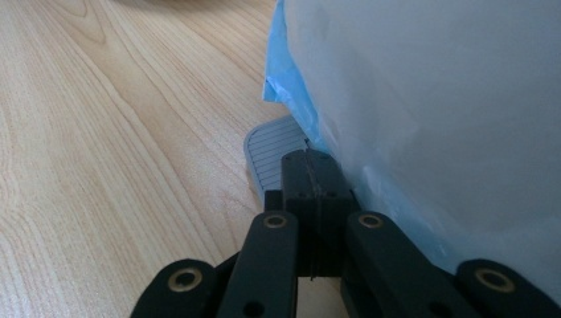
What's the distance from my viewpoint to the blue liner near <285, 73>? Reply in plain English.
It's roughly 9.7cm from the lens.

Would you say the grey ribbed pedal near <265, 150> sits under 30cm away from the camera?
Yes

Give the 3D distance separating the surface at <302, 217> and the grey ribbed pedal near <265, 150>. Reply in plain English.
Best guess: 6.6cm.

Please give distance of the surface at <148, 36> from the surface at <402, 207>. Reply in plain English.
About 19.2cm.

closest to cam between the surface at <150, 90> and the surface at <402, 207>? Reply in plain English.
The surface at <402, 207> is nearer.

